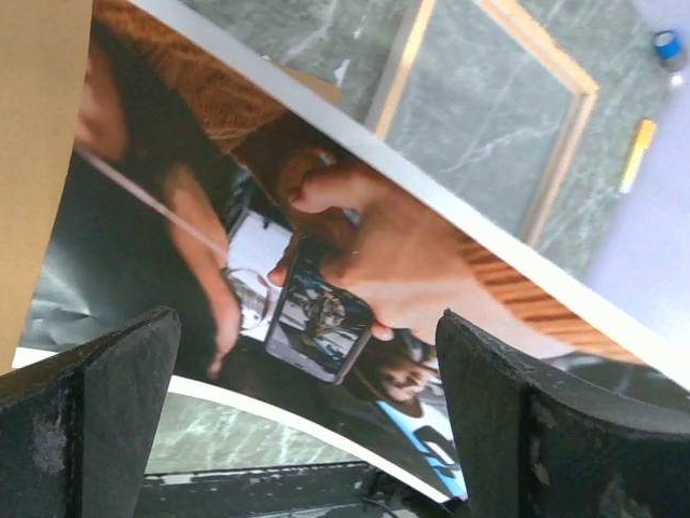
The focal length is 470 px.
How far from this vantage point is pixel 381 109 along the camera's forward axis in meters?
0.444

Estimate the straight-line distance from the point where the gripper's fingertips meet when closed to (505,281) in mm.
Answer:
131

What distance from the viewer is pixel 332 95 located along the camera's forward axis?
1.397 feet

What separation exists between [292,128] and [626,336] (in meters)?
0.196

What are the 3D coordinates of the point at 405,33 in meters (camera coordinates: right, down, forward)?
(0.057, -0.212, 0.441)

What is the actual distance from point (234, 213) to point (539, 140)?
0.476 metres

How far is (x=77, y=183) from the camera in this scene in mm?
316

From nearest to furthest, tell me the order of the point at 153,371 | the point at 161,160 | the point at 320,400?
the point at 153,371
the point at 161,160
the point at 320,400

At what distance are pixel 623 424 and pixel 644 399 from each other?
219mm

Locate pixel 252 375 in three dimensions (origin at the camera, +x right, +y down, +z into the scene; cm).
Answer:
(-8.0, 10.1, 40.0)

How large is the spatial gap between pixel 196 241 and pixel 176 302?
59 mm

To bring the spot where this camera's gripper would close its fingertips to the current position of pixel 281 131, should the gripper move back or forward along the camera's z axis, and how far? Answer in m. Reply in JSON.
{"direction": "forward", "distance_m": 0.107}

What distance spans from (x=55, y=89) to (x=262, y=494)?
0.461 meters

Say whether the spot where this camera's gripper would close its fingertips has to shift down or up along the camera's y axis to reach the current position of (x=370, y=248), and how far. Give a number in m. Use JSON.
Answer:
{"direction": "up", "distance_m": 0.024}

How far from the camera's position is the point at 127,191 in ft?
1.044

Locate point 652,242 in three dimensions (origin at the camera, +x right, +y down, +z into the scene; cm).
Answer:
(52.0, -2.8, 80.5)

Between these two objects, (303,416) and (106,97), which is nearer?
(106,97)

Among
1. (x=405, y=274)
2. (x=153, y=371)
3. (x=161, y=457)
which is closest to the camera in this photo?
(x=153, y=371)

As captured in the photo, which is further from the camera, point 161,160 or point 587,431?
point 161,160

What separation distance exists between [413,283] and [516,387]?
0.625ft

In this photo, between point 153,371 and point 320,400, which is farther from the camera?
point 320,400

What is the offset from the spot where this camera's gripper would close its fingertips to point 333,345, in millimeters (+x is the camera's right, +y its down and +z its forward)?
(4, 48, 209)

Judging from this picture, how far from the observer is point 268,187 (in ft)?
0.937

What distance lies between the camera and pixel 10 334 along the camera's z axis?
33.0cm

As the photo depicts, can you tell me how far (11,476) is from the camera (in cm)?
6.7

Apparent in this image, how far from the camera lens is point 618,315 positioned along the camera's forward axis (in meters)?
0.227

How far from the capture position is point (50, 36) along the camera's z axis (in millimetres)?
292
